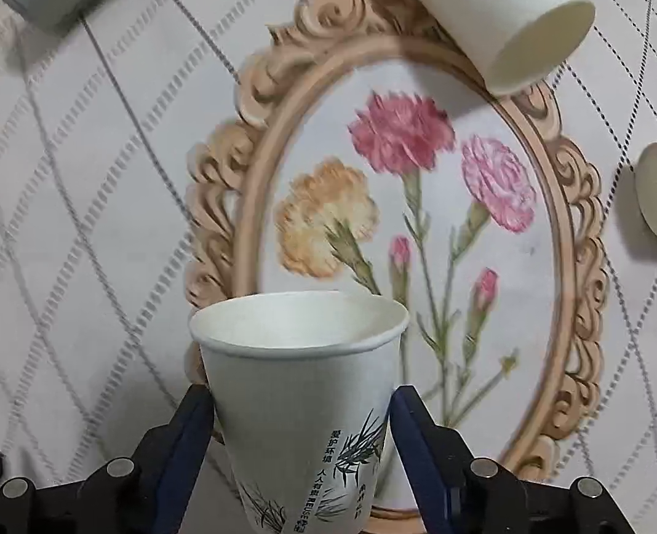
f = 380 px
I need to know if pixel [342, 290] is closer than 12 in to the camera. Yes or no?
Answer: Yes.
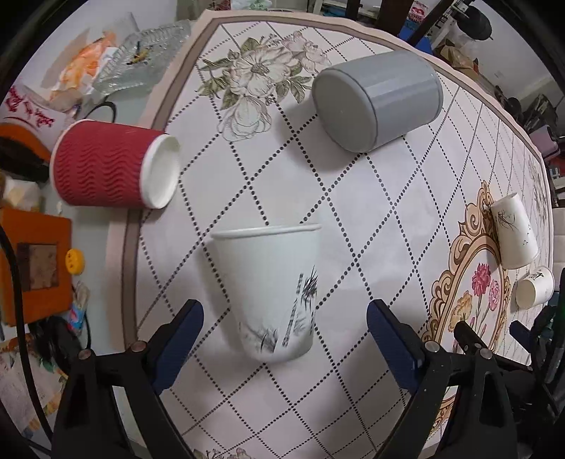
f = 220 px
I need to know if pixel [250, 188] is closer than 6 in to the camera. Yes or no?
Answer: No.
